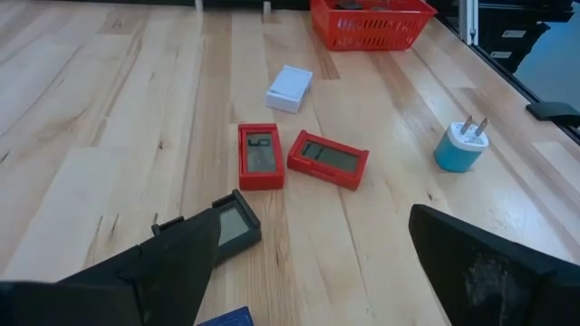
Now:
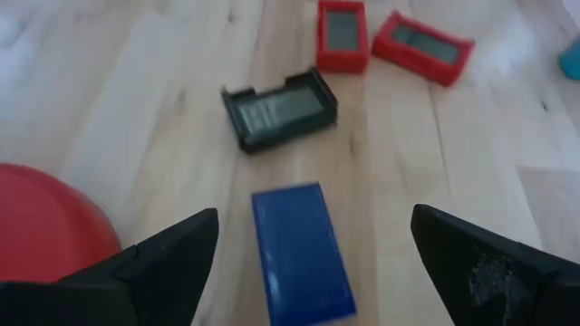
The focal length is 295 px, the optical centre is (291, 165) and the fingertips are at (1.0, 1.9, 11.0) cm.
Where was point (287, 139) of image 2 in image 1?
[219, 262]
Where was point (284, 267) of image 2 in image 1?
out of view
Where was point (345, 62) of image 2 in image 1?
[264, 181]
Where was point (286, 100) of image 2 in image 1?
[214, 225]
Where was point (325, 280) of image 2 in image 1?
out of view
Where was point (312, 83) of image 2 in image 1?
[236, 205]
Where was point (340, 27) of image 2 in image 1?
[259, 147]
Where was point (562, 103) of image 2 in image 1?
[442, 192]
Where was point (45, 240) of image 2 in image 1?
out of view
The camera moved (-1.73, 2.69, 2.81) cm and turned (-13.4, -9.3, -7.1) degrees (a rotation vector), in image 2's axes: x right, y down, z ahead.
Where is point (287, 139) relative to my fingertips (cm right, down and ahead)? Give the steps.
In image 1: (219, 262)
Lens distortion: small
Without the rotation = (219, 262) rotated by (13.4, 9.3, 7.1) degrees = (264, 182)
Disparity in y = 182 - 139 = 43 px
Pixels from centre = 182 - 165 = 17 px
Depth = (focal length * move down - pixels from centre * move ahead) / disparity = (295 * 2.69 - 17 * 2.81) / 43 = (793.55 - 47.77) / 43 = 745.78 / 43 = 17.3 cm
Right of the camera = (x - centre x) * depth / focal length = (287 - 291) * 17.3 / 295 = -0.2 cm
Down from the camera = (y - centre y) * depth / focal length = (139 - 165) * 17.3 / 295 = -1.5 cm
From the fingertips = (right, down, depth) - fingertips = (-0.2, -1.5, 17.3) - (1.0, 1.9, 11.0) = (-1.2, -3.4, 6.3) cm
Between the fingers? no
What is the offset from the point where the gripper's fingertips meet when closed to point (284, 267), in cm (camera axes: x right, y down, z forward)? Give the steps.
In image 1: out of view, so can't triangulate
Depth ≈ 10.0 cm
Right of the camera = (x - centre x) * depth / focal length = (284 - 291) * 10.0 / 295 = -0.2 cm
Down from the camera = (y - centre y) * depth / focal length = (267 - 165) * 10.0 / 295 = 3.5 cm
From the fingertips = (right, down, depth) - fingertips = (-0.2, 3.5, 10.0) - (1.0, 1.9, 11.0) = (-1.2, 1.6, -1.0) cm
Between the fingers? maybe
